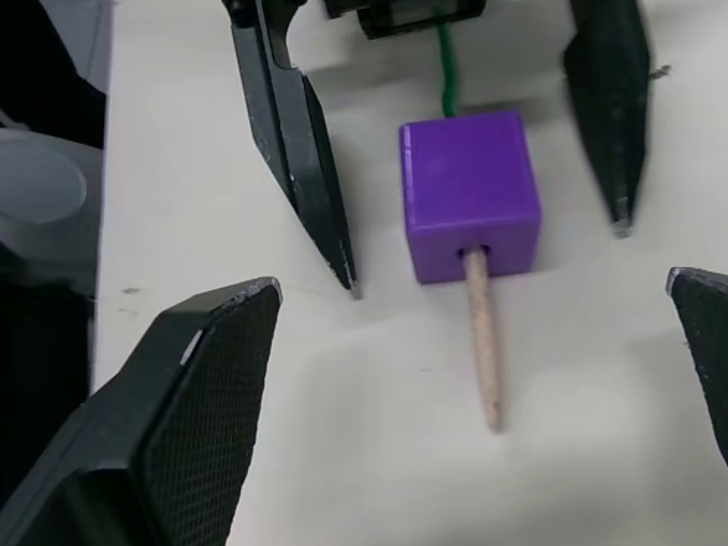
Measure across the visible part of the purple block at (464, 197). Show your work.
Actual span ≈ 2.8 cm
Opposite edges: (403, 205), (534, 189)
Apparent span = √((534 - 403)² + (205 - 189)²) = 132 px
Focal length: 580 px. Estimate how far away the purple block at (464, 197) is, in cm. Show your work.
Depth = focal length × actual span / apparent span = 580 × 2.8 / 132 = 12.3 cm
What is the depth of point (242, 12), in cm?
13.3
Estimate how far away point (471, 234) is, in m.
0.123
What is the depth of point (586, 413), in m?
0.119
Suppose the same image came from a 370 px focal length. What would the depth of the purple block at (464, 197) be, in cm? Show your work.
Depth = focal length × actual span / apparent span = 370 × 2.8 / 132 = 7.8 cm
